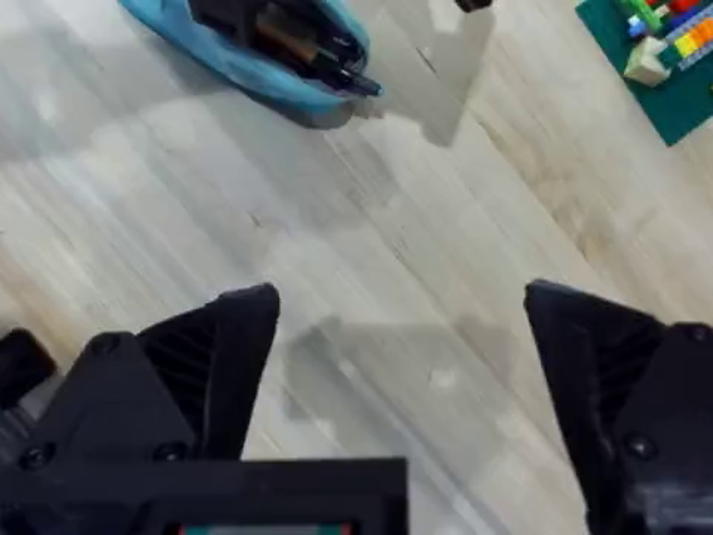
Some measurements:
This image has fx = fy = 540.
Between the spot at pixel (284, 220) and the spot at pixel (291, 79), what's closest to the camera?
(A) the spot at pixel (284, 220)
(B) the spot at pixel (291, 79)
B
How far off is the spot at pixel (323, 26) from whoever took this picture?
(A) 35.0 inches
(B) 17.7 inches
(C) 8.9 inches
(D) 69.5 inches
B
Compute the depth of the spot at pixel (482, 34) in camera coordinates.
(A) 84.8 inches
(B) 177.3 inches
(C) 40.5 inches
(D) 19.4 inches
D
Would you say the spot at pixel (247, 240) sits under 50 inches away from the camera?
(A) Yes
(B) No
A
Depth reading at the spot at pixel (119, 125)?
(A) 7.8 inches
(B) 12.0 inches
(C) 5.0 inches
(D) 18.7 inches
D
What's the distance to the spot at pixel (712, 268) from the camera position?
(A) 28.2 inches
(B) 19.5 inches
B
